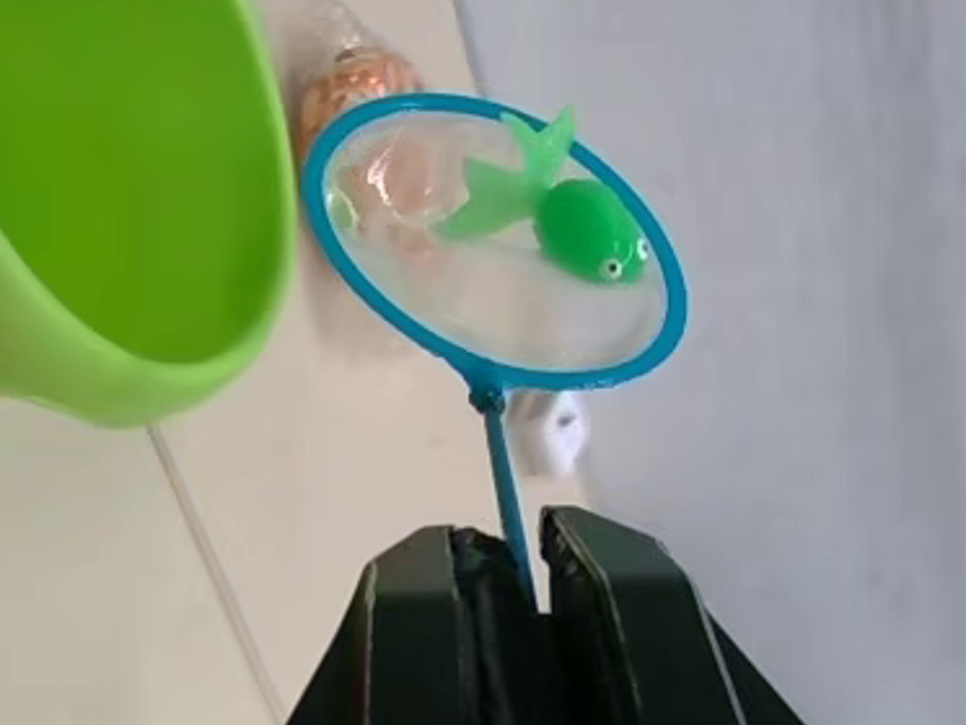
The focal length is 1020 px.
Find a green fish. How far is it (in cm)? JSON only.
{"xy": [589, 236], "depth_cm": 19.7}
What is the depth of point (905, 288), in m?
0.565
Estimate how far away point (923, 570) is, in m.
0.659
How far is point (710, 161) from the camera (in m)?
0.569
